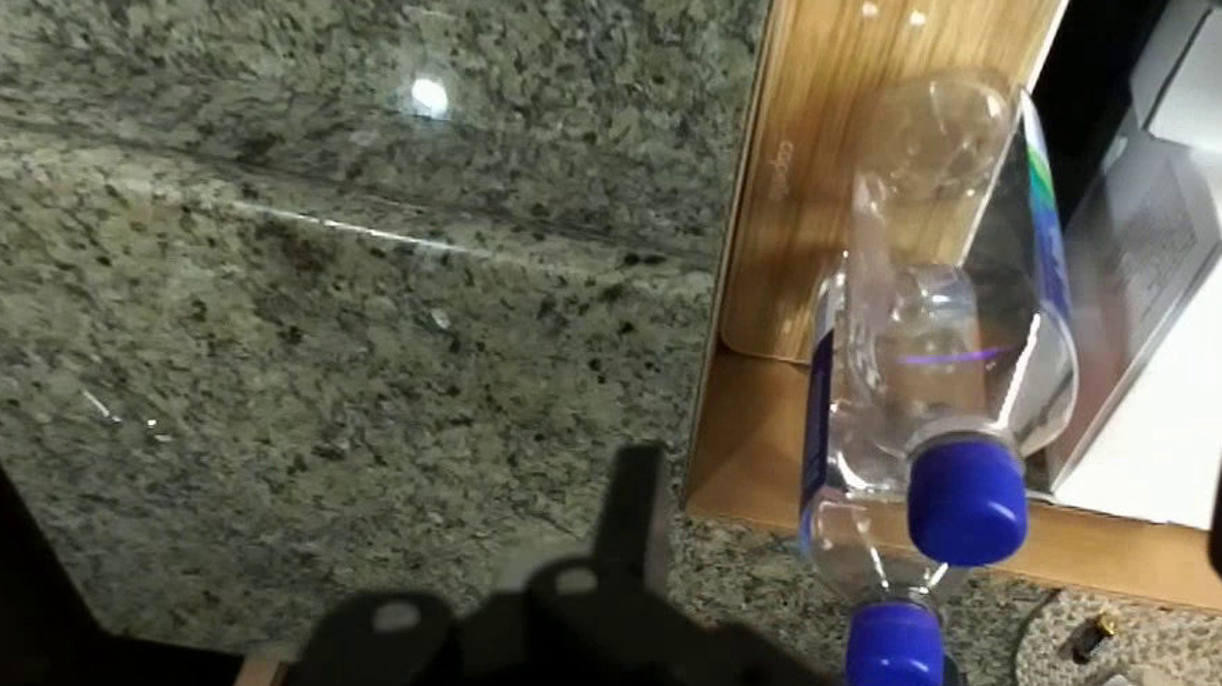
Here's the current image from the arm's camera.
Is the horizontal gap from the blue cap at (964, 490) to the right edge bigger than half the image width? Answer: No
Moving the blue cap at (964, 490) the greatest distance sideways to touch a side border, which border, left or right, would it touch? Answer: Left
